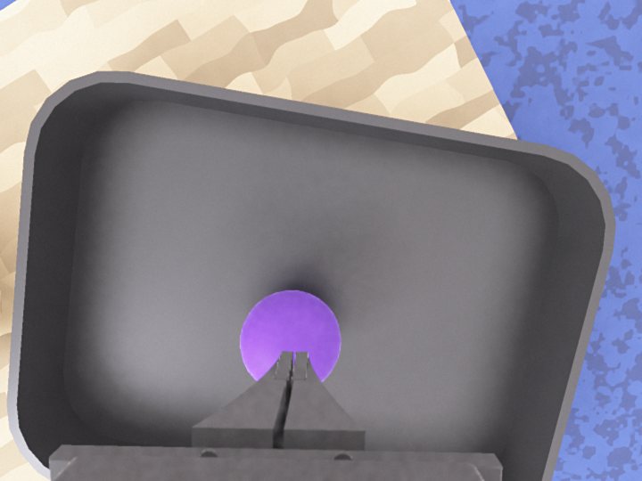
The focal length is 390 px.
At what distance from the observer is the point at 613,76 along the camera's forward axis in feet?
0.775

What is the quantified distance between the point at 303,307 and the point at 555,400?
0.154 m

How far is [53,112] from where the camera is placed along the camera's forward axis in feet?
0.643

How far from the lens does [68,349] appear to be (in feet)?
0.827

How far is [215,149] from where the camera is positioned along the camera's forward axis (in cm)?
23.6

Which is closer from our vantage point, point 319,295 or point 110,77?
point 110,77

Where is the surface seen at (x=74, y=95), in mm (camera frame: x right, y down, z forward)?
(-124, -73, 197)

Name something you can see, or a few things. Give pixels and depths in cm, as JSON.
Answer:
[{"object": "ball", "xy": [290, 331], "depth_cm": 19.6}, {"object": "tray", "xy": [321, 211], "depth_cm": 24.1}]

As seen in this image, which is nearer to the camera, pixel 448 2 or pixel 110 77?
pixel 110 77

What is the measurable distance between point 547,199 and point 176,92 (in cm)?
22.3

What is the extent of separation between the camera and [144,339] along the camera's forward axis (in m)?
0.252

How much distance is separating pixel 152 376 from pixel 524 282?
246mm

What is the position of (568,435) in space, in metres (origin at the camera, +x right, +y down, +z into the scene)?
(0.169, 0.133, 0.267)

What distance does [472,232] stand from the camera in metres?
0.244

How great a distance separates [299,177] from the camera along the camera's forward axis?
23.9 cm

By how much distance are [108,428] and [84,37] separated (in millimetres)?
245

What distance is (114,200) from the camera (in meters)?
0.240

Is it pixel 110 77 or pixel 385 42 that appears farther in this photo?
pixel 385 42
